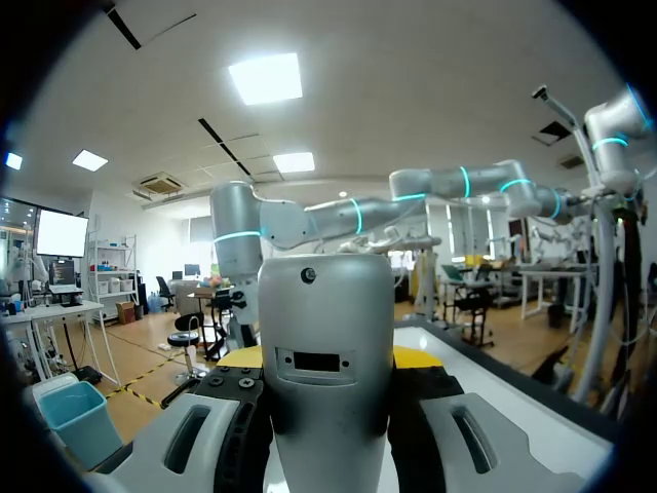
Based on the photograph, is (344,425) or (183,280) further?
(183,280)

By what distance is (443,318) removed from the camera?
2.307m

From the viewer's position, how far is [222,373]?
0.234 feet

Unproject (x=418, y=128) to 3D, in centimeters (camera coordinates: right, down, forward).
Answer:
(109.0, -161.7, 232.0)

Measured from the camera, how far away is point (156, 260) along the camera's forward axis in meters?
3.971

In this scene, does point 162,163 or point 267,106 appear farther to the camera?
point 162,163

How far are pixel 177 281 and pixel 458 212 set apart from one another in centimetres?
686.6

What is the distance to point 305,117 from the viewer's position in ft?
6.958

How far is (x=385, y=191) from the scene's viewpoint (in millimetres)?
4486

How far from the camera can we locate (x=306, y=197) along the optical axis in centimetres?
468.4

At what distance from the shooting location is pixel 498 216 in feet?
13.476

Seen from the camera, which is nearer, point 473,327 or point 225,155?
point 473,327

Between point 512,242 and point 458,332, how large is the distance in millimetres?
3813

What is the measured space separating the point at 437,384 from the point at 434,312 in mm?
2525

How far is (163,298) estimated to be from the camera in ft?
12.850

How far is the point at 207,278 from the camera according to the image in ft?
6.613

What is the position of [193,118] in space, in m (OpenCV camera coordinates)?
(-1.544, -1.494, 1.674)

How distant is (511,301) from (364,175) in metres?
3.809

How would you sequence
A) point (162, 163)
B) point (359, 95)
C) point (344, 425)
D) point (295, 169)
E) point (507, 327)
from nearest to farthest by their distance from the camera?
1. point (344, 425)
2. point (359, 95)
3. point (507, 327)
4. point (162, 163)
5. point (295, 169)

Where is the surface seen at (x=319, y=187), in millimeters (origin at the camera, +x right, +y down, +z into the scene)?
(-278, -1328, 4185)

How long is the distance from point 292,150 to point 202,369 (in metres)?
2.985

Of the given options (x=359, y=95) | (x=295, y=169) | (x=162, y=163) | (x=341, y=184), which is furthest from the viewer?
(x=341, y=184)

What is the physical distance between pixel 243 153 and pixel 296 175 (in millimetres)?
1172
